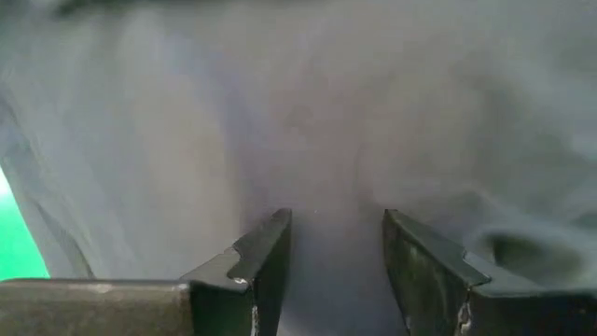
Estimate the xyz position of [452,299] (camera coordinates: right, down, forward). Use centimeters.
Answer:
(3.1, 2.6, 6.1)

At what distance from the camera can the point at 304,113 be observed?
0.110 meters

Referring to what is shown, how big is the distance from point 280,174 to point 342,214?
2.7 centimetres

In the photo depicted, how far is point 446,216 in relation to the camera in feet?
0.333

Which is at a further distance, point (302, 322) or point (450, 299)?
point (302, 322)

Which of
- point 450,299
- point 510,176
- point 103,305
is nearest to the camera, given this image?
point 103,305

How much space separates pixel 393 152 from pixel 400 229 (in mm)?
30

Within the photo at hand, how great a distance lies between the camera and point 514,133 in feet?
0.321

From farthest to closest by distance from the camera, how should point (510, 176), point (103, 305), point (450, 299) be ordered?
point (510, 176), point (450, 299), point (103, 305)

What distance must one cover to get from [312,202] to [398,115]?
0.141ft

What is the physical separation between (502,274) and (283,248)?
0.053m

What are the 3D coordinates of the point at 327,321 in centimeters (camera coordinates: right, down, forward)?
(1.0, 5.4, 10.8)

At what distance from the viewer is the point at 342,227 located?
109mm

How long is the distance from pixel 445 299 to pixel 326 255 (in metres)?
0.051

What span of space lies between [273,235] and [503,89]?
87 millimetres

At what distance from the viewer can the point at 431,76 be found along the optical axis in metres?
0.103

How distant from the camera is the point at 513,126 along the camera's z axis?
9.8cm

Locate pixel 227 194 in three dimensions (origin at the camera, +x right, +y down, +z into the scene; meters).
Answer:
(-0.029, 0.009, 0.117)

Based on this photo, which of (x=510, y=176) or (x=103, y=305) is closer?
(x=103, y=305)

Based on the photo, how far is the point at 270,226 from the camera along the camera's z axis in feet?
0.286

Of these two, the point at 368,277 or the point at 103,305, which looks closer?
the point at 103,305

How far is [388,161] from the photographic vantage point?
0.105 m

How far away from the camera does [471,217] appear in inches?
3.94
